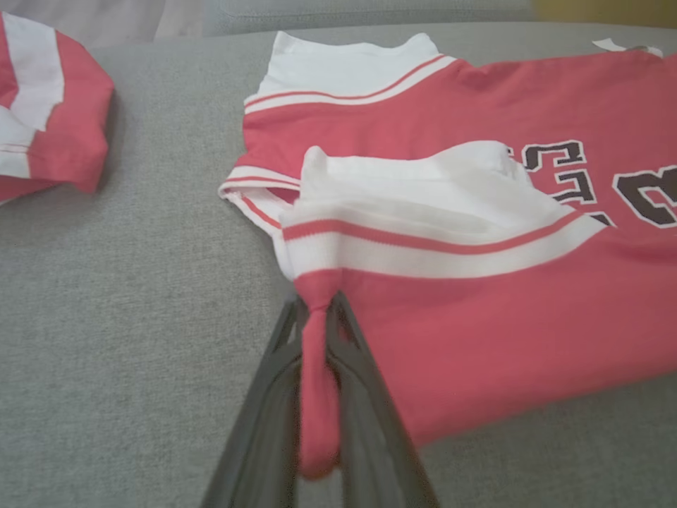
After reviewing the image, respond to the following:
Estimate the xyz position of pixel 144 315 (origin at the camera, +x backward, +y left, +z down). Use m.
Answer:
(-0.147, 0.087, 0.028)

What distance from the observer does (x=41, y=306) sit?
14.6 centimetres

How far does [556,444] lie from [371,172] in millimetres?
150

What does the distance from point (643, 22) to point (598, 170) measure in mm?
574

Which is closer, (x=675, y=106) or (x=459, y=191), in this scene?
(x=459, y=191)

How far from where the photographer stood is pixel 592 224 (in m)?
0.17

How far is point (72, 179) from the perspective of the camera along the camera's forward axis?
0.550ft

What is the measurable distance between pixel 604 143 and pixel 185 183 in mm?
261

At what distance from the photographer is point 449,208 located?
0.18 meters

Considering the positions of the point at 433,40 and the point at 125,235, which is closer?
the point at 125,235

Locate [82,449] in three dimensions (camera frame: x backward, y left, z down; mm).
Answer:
(-118, 97, 74)

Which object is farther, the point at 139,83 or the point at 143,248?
the point at 139,83

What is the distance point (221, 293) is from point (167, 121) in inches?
5.79

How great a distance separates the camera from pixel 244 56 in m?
0.30

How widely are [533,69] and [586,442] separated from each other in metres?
0.26

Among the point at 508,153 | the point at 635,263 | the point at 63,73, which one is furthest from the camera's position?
the point at 63,73

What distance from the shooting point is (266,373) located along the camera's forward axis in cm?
7.0

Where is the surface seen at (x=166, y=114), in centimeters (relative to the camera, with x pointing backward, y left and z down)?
(-23.5, 11.9, -9.7)

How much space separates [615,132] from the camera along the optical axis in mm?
236

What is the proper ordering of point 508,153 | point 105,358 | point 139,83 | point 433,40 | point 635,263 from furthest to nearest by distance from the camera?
1. point 433,40
2. point 139,83
3. point 508,153
4. point 635,263
5. point 105,358

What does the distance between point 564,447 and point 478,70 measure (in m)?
0.24

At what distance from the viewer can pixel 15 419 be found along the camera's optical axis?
12.1 cm

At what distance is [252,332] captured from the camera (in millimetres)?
146
